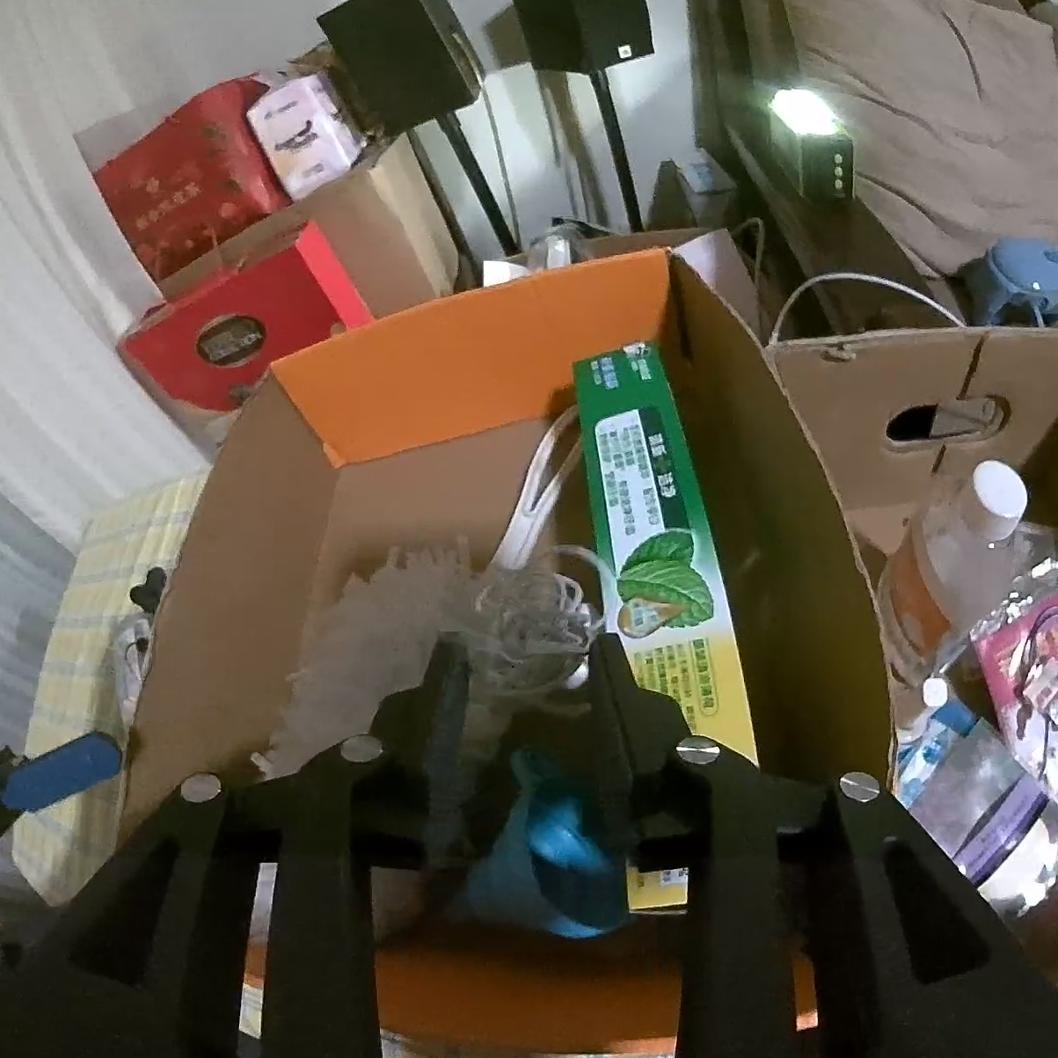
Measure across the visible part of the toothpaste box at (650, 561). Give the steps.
Actual size ≈ 3.6 cm
Edges: (612, 571), (713, 547)
Apparent size = √((713 - 612)² + (571 - 547)²) = 104 px
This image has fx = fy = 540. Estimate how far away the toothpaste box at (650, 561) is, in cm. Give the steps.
Distance = focal length × actual size / apparent size = 540 × 3.6 / 104 = 18.7 cm
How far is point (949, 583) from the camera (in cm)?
18.3
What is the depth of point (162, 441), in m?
0.595
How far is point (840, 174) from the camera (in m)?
0.382
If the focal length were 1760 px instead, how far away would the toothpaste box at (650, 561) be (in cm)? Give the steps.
Distance = focal length × actual size / apparent size = 1760 × 3.6 / 104 = 60.9 cm
